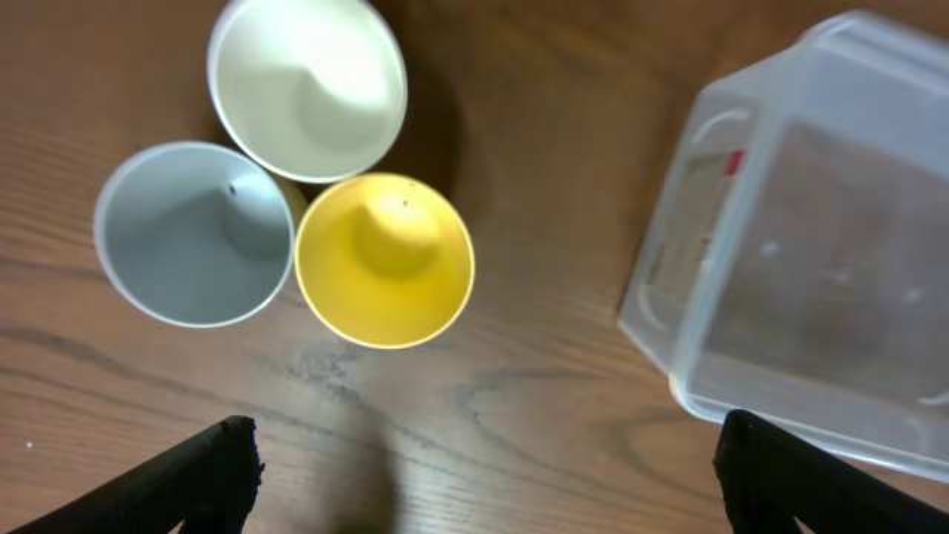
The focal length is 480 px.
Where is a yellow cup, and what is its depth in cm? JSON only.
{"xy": [383, 260], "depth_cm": 28.3}
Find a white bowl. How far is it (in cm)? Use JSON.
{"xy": [304, 57], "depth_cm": 22.2}
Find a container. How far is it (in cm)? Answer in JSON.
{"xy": [786, 312], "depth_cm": 32.9}
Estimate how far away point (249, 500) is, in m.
0.10
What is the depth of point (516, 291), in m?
0.30
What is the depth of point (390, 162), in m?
0.28
